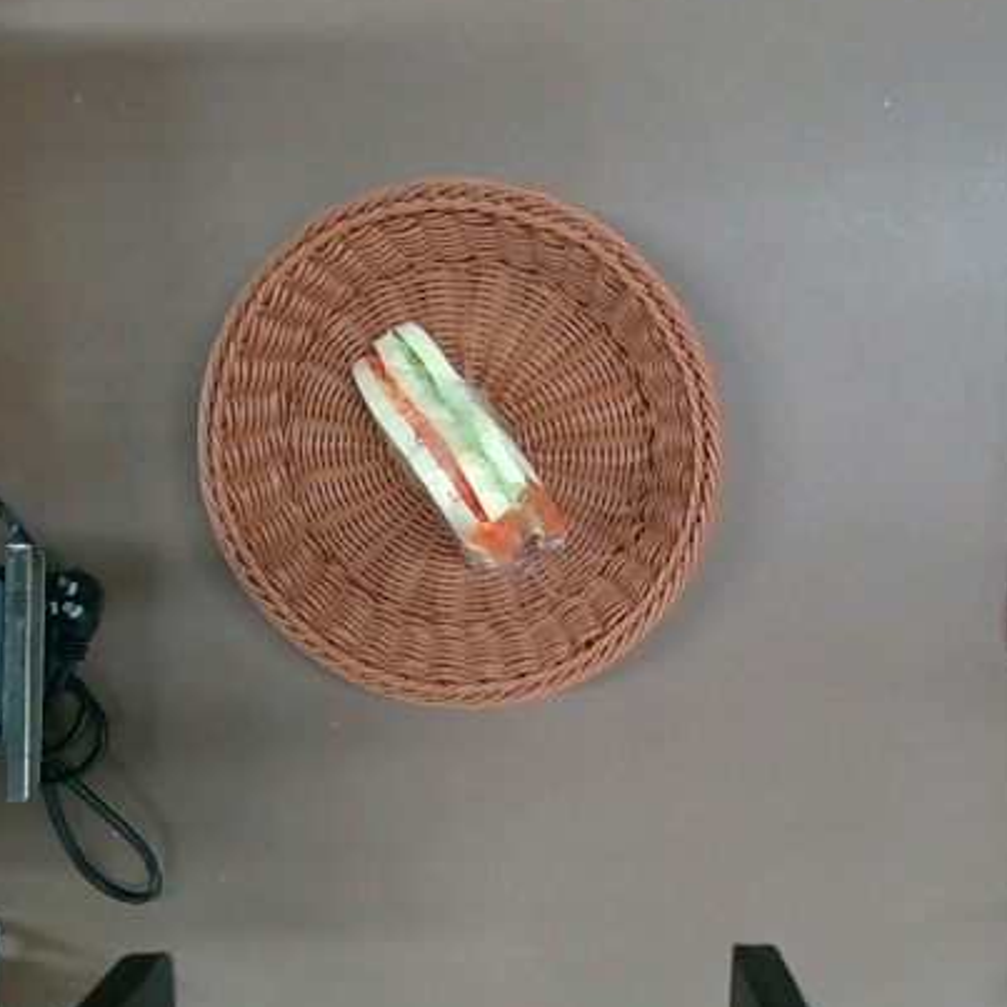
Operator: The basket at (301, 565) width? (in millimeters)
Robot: Close to 292 millimeters.
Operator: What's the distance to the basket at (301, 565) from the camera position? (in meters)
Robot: Roughly 0.582 meters.
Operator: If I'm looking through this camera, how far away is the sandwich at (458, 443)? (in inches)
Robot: Maybe 19.5 inches.
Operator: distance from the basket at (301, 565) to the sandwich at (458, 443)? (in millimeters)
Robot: Estimated: 151 millimeters.
